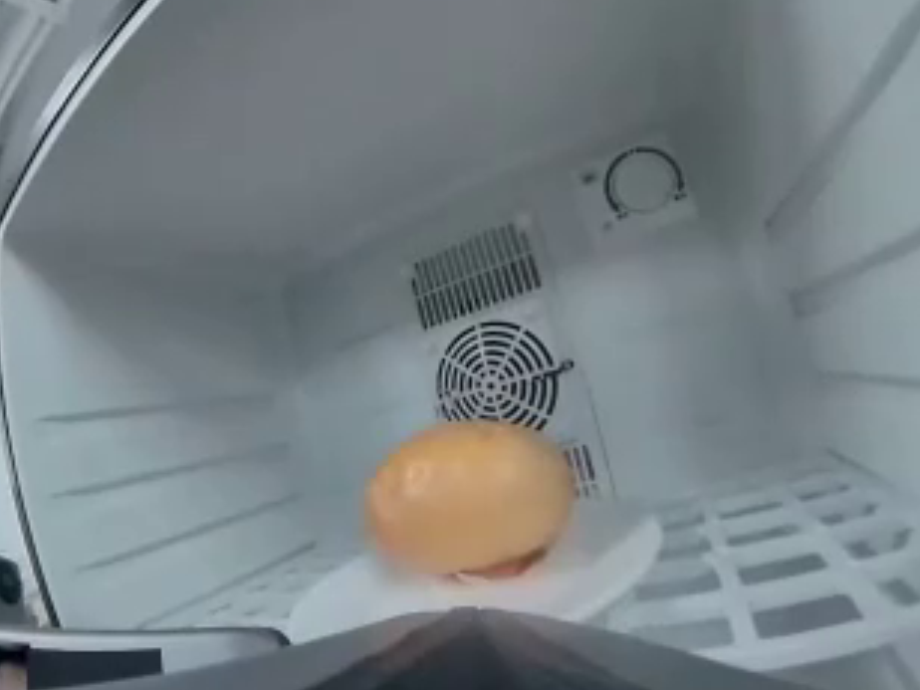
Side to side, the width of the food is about 8.3 cm.
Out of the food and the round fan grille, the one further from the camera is the round fan grille.
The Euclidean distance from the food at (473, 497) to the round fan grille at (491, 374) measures 12.8 cm.
